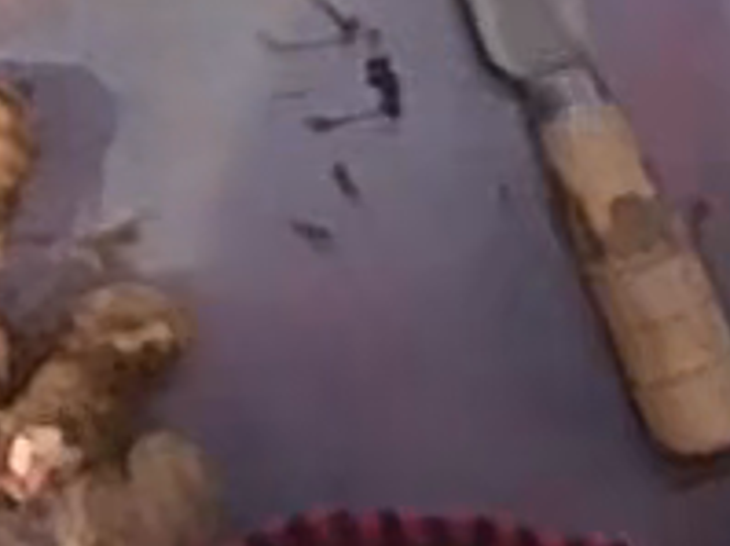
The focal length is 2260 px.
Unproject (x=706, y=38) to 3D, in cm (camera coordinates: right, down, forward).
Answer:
(8.2, -5.7, 55.7)

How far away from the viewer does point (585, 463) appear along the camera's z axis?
1.859 feet

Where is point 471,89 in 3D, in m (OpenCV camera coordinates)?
(0.026, -0.045, 0.553)

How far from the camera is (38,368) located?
520 mm

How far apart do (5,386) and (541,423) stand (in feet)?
0.449

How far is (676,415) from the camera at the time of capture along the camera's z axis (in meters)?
0.546

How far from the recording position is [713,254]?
1.848ft

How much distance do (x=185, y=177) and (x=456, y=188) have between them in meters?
0.066

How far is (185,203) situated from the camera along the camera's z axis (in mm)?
550

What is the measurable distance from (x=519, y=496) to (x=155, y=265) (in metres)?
0.106

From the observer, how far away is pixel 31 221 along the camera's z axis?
53.3cm

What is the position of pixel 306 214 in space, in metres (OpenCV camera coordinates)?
(-0.014, -0.014, 0.554)

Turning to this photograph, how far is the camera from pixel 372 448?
1.847ft

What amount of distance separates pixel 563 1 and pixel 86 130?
4.64 inches

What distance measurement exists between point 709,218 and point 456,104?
0.067 metres

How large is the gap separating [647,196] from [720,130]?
3.1 centimetres

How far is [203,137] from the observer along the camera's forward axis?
0.547m

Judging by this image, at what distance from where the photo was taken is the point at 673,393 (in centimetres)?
54.4
